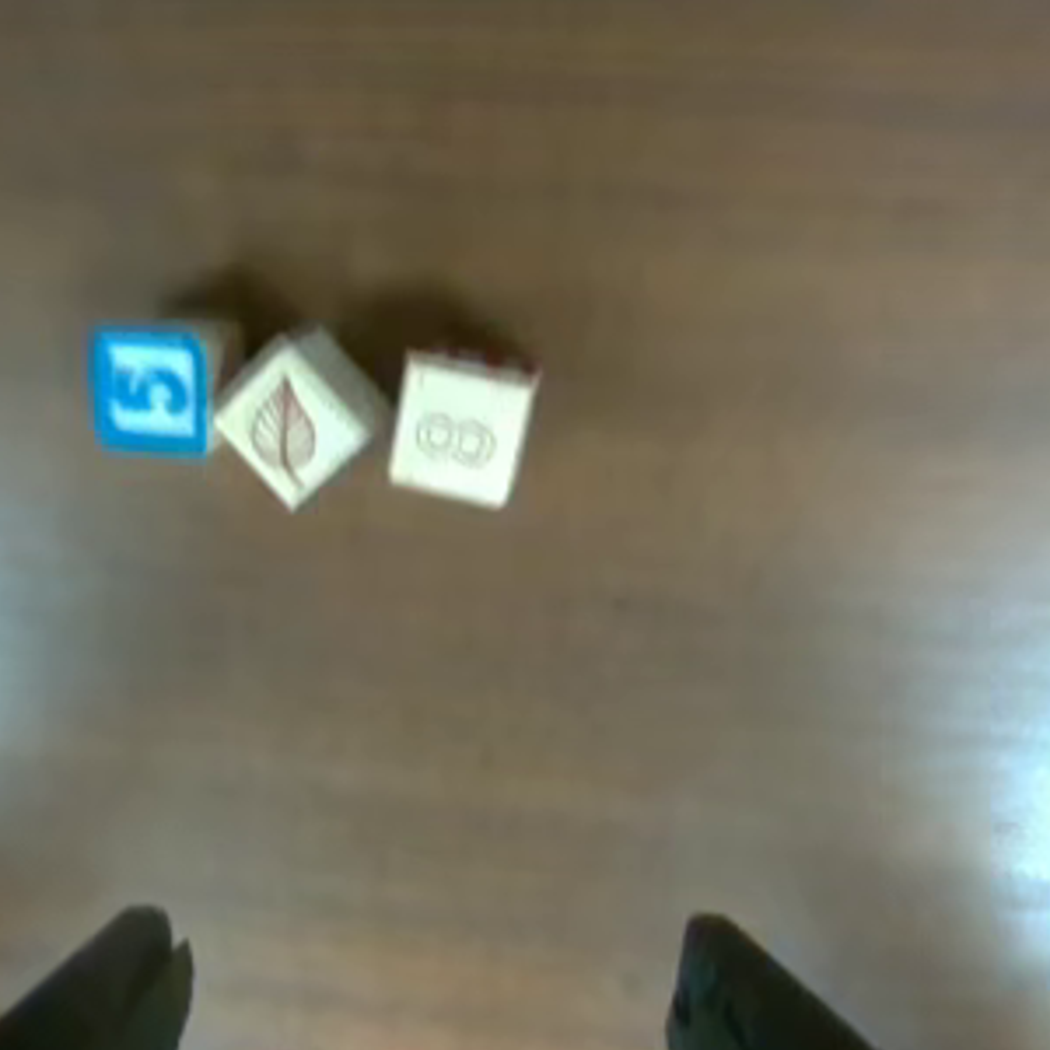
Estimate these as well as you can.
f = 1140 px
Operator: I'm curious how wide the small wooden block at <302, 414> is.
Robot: 1.5 inches wide.
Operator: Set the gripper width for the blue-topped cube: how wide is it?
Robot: Roughly 1.3 inches.
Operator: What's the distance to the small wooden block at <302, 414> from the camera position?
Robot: Close to 11.6 inches.
